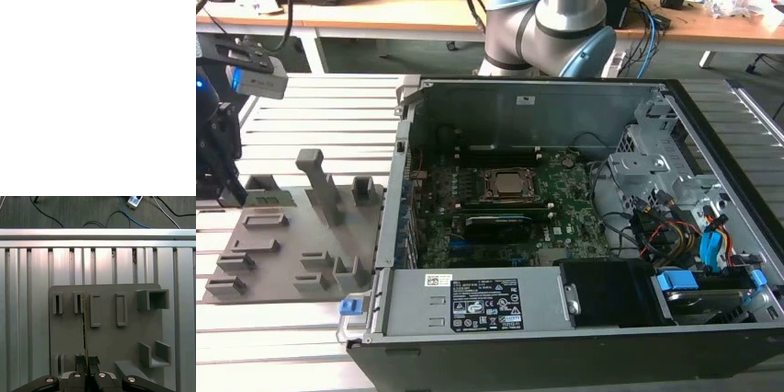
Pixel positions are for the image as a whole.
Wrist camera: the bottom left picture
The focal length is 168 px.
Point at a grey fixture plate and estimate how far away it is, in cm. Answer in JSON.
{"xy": [110, 348], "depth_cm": 30.4}
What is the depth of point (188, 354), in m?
0.315
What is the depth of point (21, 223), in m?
1.139
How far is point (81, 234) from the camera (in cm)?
31.1
